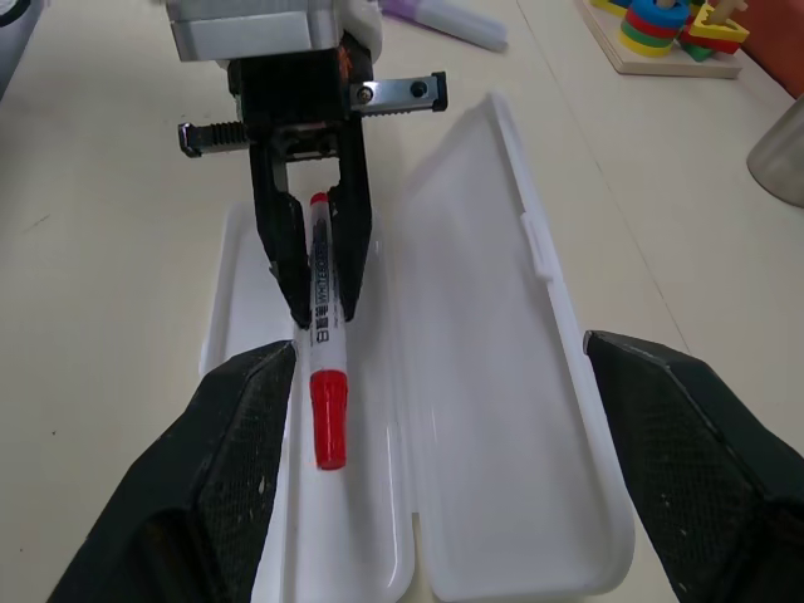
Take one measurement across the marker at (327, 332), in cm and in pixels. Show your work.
Physical span ≈ 1.3 cm
Edges: (310, 332), (344, 332)
Span in pixels = 344 - 310 = 34 px
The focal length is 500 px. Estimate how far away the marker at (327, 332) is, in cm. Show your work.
Distance = focal length × physical span / span in pixels = 500 × 1.3 / 34 = 19.1 cm
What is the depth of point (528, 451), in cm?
15.3
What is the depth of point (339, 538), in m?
0.195
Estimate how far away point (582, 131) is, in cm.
37.9
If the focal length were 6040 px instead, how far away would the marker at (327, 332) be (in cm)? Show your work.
Distance = focal length × physical span / span in pixels = 6040 × 1.3 / 34 = 230.9 cm
